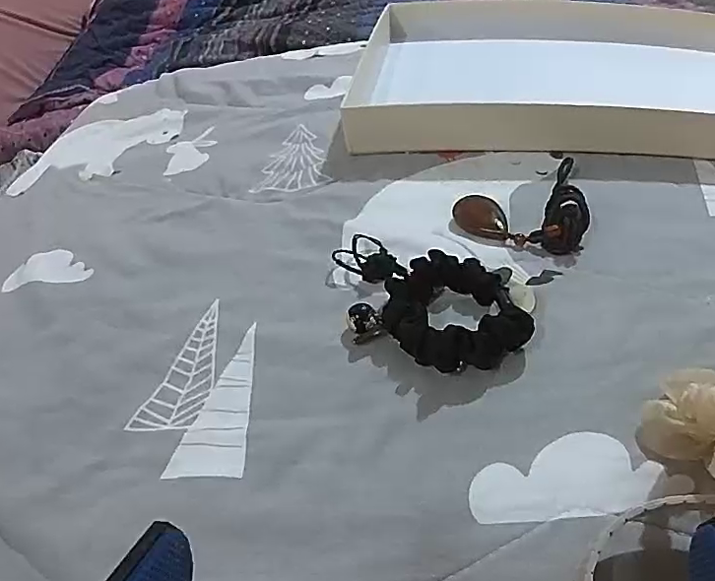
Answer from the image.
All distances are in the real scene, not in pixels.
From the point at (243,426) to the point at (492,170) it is 0.208 m.
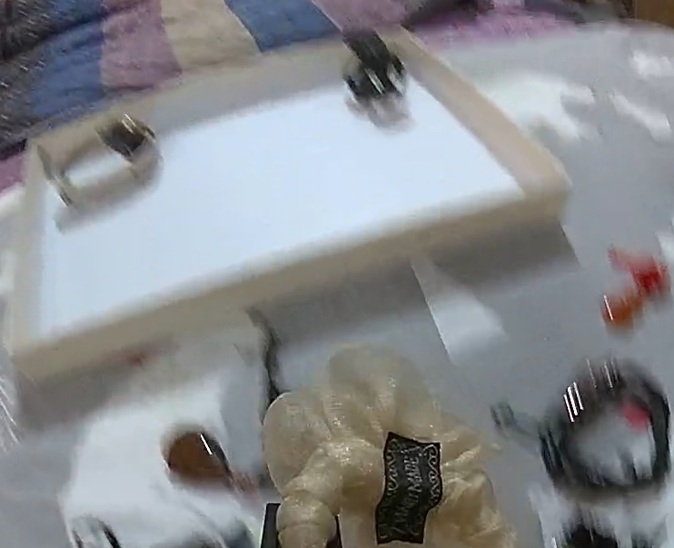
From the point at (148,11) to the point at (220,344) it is 1.360 m.
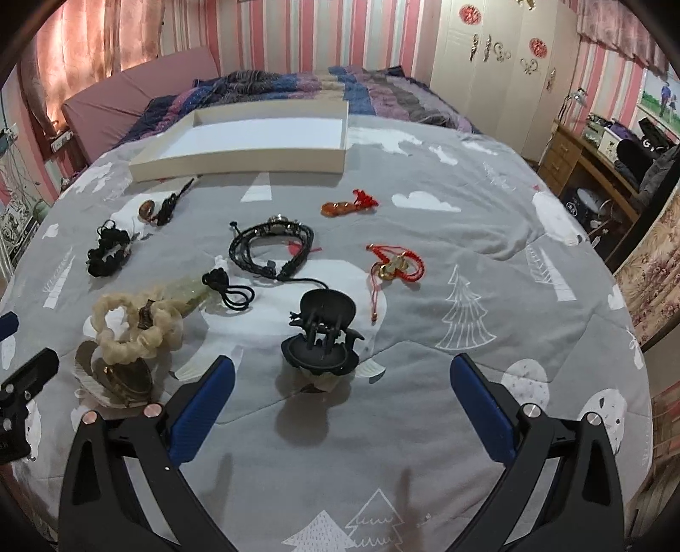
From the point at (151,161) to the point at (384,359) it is 0.377 m.
